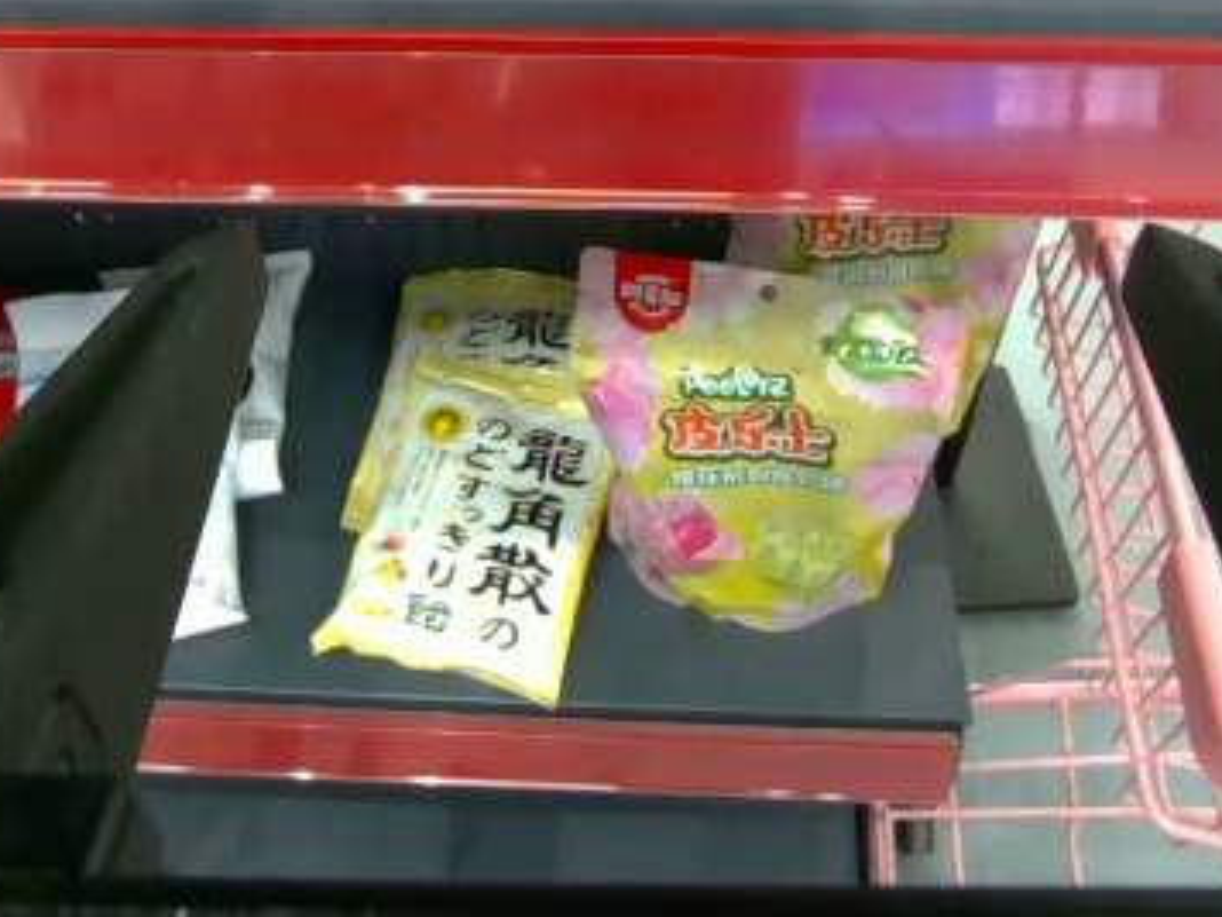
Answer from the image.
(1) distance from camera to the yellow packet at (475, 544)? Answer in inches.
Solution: 23.4in
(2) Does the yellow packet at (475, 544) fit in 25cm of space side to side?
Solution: yes
